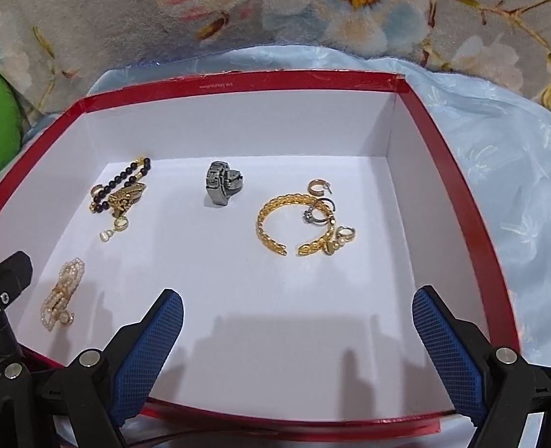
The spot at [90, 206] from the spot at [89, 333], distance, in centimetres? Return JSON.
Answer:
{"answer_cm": 14}
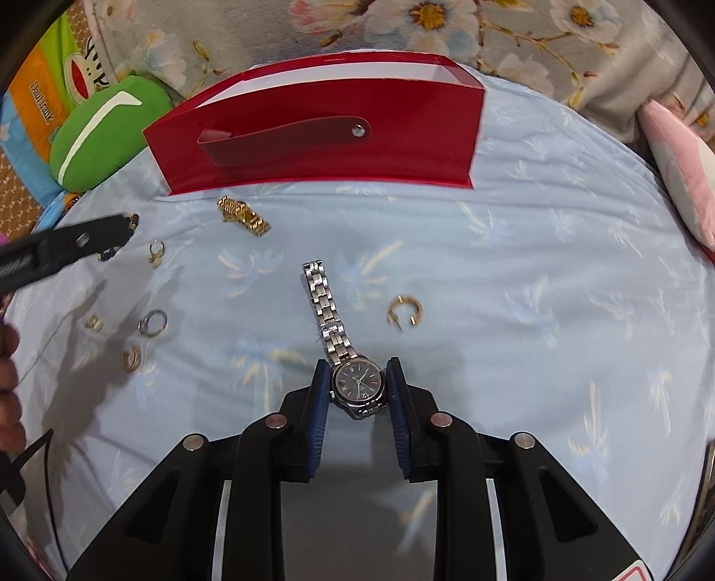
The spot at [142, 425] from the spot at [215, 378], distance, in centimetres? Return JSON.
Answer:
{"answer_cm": 6}
